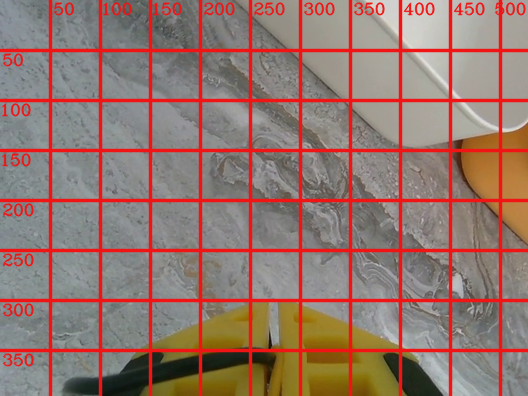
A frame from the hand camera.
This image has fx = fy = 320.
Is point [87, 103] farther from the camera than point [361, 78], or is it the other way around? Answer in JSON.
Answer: {"estimate": "point [361, 78]"}
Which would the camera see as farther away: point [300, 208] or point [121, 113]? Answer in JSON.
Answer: {"estimate": "point [300, 208]"}
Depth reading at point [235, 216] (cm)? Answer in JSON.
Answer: {"estimate_cm": 19.4}
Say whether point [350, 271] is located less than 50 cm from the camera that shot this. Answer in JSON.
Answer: {"estimate": true}
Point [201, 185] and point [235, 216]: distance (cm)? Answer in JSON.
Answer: {"estimate_cm": 2.7}
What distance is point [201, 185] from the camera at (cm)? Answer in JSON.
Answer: {"estimate_cm": 18.7}
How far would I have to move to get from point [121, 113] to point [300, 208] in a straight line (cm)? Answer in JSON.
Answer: {"estimate_cm": 12.0}
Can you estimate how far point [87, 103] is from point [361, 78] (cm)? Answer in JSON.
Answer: {"estimate_cm": 15.4}
